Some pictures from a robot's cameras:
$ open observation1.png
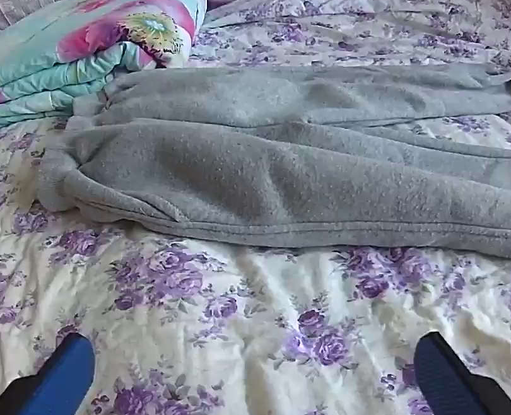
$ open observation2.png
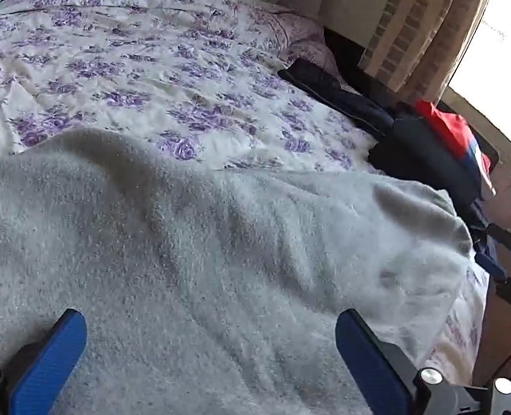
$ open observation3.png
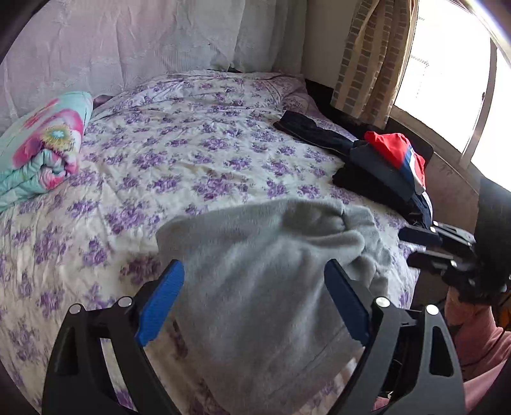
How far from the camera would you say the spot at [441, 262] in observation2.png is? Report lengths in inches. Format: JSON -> {"result_in": 9.9}
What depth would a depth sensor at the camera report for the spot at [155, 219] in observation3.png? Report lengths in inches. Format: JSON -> {"result_in": 10.4}
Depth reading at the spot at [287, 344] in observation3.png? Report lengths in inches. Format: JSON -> {"result_in": 5.0}
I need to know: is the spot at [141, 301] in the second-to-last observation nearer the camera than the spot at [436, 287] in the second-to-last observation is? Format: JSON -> {"result": true}
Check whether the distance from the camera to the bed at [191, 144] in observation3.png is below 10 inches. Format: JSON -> {"result": false}
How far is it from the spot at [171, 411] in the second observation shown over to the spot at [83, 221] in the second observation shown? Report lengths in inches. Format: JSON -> {"result_in": 3.6}
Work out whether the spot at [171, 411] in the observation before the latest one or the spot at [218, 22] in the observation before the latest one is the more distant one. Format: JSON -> {"result": "spot at [218, 22] in the observation before the latest one"}
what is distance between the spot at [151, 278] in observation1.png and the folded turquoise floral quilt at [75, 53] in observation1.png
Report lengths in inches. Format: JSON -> {"result_in": 14.0}
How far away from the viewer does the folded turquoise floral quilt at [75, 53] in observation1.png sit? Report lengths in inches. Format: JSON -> {"result_in": 17.1}
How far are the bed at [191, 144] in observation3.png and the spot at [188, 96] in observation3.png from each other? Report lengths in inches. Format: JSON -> {"result_in": 11.6}
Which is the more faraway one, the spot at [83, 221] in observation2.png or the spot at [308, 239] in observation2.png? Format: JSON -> {"result": "spot at [308, 239] in observation2.png"}
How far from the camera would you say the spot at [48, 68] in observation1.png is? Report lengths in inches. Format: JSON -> {"result_in": 17.5}
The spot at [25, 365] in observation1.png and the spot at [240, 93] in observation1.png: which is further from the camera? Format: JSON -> {"result": "spot at [240, 93] in observation1.png"}
